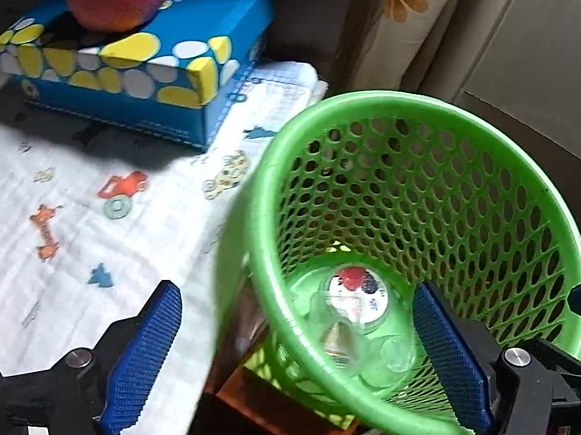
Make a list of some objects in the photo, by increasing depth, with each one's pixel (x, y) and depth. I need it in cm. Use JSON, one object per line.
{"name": "orange object", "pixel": [136, 182], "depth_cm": 26.0}
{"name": "white plastic object", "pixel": [356, 292], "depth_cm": 42.6}

